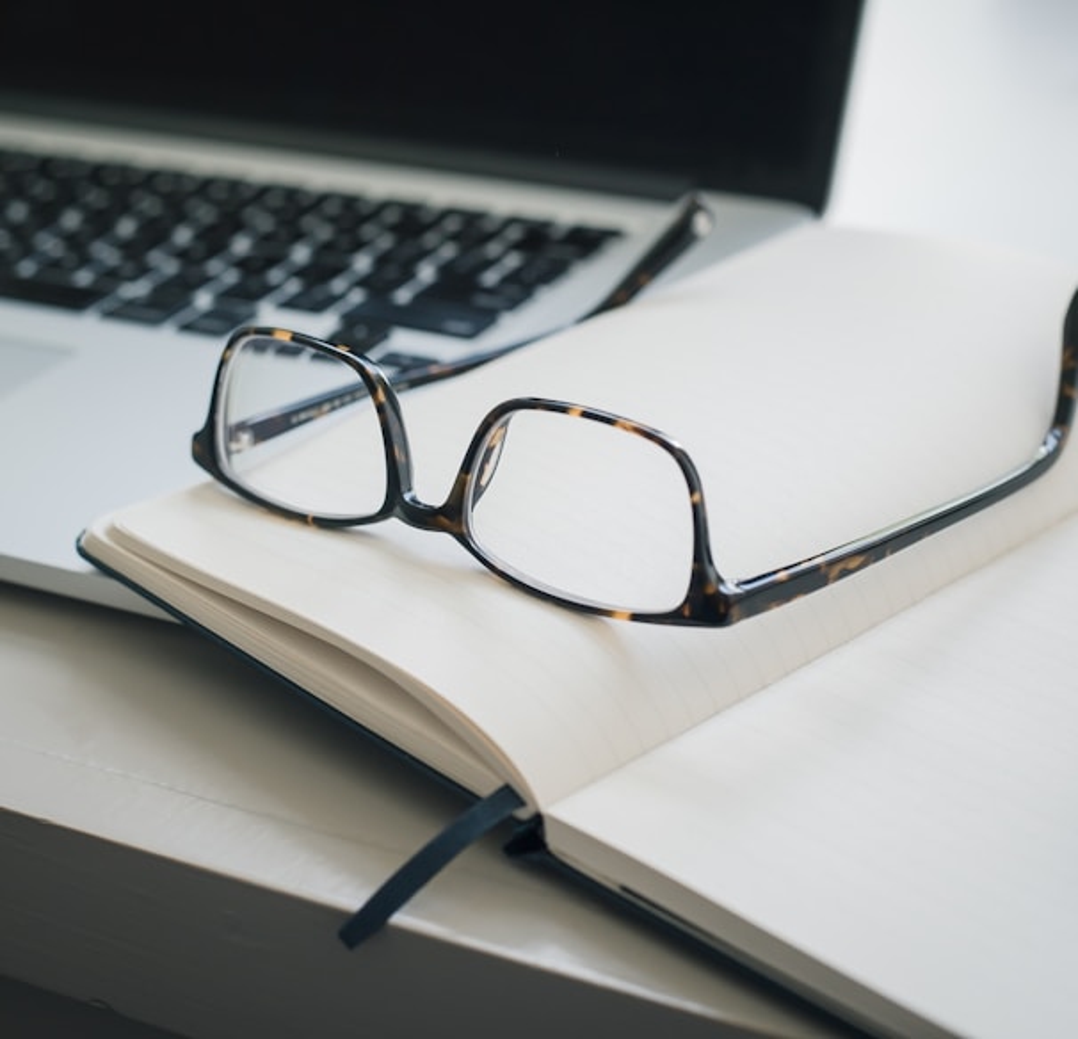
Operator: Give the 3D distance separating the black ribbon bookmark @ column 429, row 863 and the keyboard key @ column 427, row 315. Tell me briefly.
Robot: Straight line: 0.254 meters.
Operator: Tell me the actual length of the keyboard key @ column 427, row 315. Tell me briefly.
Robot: It's about 0.044 meters long.
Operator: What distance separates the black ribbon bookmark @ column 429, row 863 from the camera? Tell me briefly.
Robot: It's 0.421 meters away.
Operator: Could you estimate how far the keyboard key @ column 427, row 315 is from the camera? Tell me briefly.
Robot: Roughly 0.638 meters.
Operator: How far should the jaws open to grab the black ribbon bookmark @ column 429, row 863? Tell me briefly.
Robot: About 0.006 meters, judging by the image.
